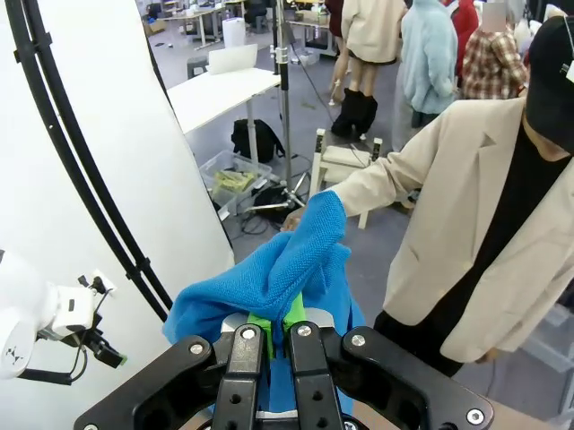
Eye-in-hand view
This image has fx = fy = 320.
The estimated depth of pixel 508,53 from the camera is 54.2 inches.
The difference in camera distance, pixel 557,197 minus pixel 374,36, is -74.2 inches.
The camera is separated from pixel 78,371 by 30.6 inches.
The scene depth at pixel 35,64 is 13.1 inches.
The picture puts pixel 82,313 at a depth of 16.3 inches.
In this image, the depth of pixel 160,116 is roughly 44.5 inches.
